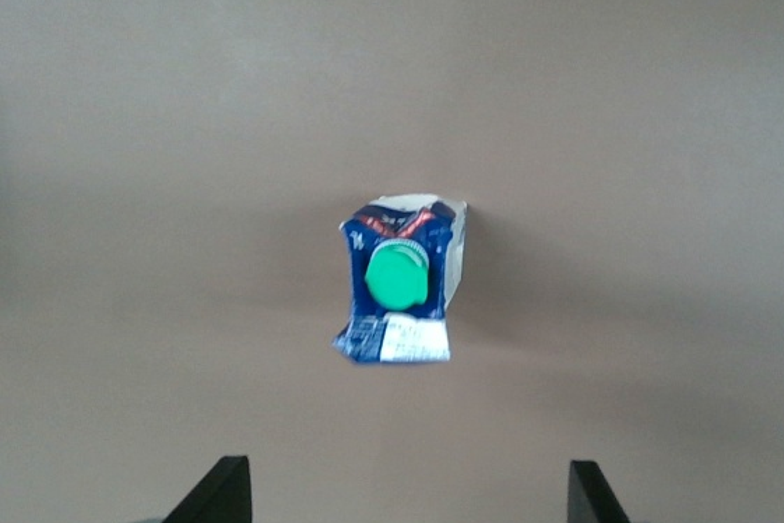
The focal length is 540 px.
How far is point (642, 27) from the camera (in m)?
0.421
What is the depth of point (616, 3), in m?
0.418
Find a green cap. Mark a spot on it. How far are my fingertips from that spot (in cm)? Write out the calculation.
Where the fingertips would meet: pixel (415, 473), depth ≈ 16.4 cm
Green cap: pixel (396, 277), depth ≈ 27.2 cm
Forward = object depth − fingertip depth = 27.2 − 16.4 = 10.8 cm
Right of the fingertips ≈ -1.7 cm
Down from the fingertips ≈ -5.9 cm
Total distance = √(forward² + right² + down²) = √(10.8² + (-1.7)² + (-5.9)²) = 12.4 cm
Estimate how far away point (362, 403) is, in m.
0.502
